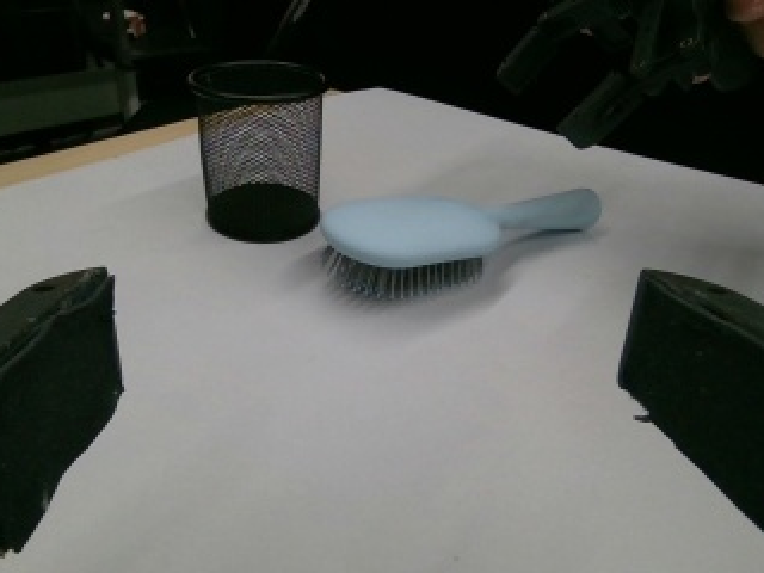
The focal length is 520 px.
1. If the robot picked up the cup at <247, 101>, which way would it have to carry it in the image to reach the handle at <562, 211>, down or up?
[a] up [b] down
b
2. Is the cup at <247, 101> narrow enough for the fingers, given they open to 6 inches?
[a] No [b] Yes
b
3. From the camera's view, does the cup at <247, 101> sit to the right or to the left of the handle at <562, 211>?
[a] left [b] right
a
